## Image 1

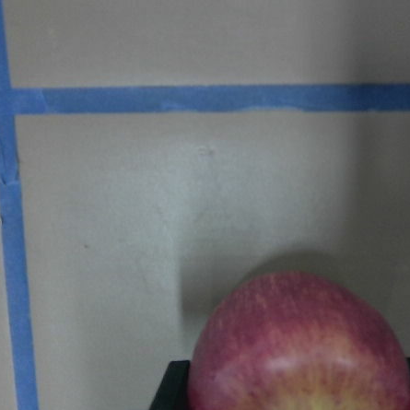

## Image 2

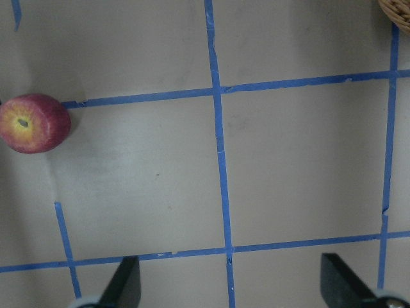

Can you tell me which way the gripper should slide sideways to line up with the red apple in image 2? Left
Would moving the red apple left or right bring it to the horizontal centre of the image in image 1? Left
